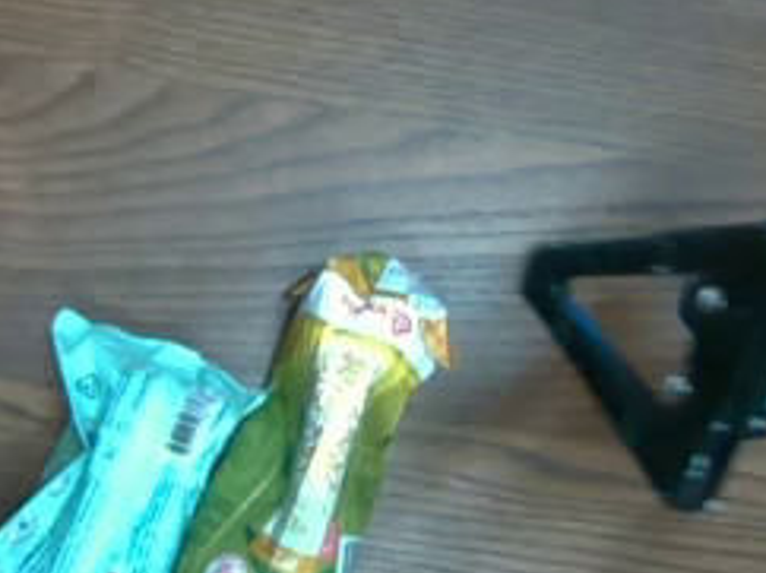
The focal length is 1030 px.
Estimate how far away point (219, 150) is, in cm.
40.7
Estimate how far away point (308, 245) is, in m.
0.406
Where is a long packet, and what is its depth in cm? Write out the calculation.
Location: (283, 520)
Opposite edges: (245, 424), (381, 484)
Size in the image = √((381 − 245)² + (484 − 424)²) = 149 px
Real size ≈ 5.3 cm
Distance from the camera = focal length × real size ÷ size in the image = 1030 × 5.3 ÷ 149 = 36.6 cm
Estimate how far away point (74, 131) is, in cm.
39.9
